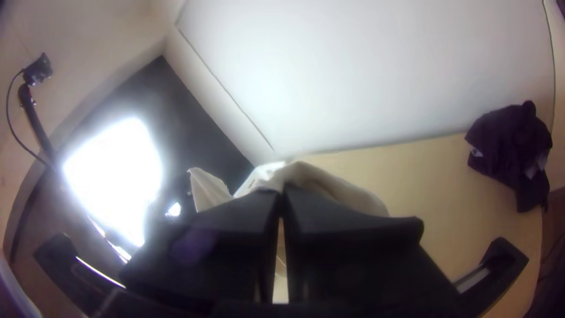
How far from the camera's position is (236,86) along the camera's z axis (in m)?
1.35

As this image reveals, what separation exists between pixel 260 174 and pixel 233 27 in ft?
3.34

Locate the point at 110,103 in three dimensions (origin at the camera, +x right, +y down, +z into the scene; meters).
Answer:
(-1.553, -0.281, 1.306)

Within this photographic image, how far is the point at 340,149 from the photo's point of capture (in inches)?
46.19

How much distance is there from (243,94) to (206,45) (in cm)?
44.1

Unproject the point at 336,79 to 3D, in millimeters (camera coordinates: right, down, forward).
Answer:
(242, -254, 872)

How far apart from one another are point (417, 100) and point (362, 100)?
0.26 meters

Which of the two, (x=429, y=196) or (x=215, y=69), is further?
(x=215, y=69)

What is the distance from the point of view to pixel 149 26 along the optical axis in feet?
4.17

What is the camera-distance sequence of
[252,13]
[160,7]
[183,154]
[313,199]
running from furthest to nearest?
[183,154], [160,7], [252,13], [313,199]

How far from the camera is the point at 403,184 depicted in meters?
0.59

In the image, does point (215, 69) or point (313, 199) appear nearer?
point (313, 199)

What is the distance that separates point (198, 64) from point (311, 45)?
3.338ft

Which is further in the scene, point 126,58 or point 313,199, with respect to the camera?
point 126,58

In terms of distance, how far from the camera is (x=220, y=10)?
0.93 m

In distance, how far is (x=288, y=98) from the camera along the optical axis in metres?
1.14

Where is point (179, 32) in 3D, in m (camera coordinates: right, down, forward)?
(-0.792, -0.791, 1.260)

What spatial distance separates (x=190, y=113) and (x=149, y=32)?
89.9 centimetres

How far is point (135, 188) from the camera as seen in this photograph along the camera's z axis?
3.183 ft

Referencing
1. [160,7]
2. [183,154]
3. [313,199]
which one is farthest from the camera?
[183,154]

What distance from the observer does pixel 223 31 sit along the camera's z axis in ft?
3.42

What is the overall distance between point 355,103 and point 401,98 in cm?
22.5

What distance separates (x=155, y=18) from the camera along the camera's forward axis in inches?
50.86
